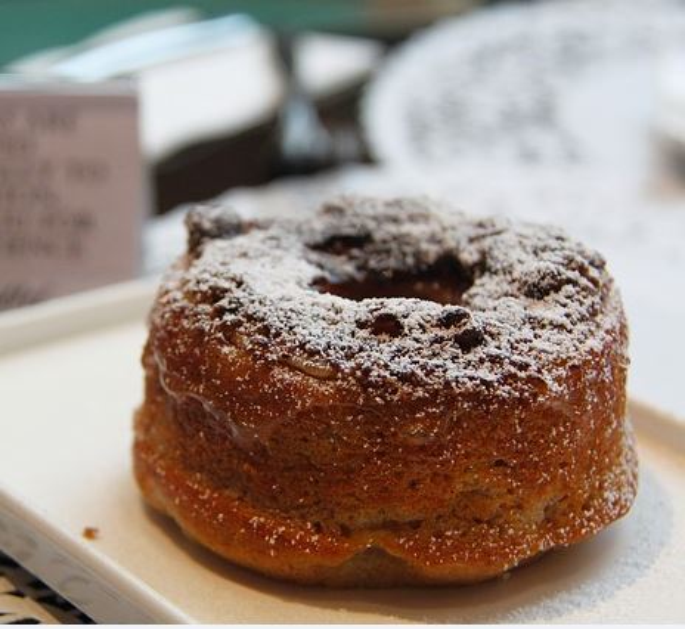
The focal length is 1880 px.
What is the depth value of the round cake seen at column 383, row 392, in centimeters?
34.6
how far apart the surface at column 183, row 343 and the round cake seen at column 383, row 392
Give it in centimeters.
4.5
How far away from the viewer does the surface at column 567, row 489 sit, in centimeters?
35.9
How far away does the surface at column 307, row 355 sit from the point where this was shot, in centimeters?
35.2
what's the real distance the surface at column 307, row 355 to the surface at column 42, row 117
Give it in centimeters.
18.1
How much distance separates the camera from the surface at column 183, row 343, in centimeters?
36.7
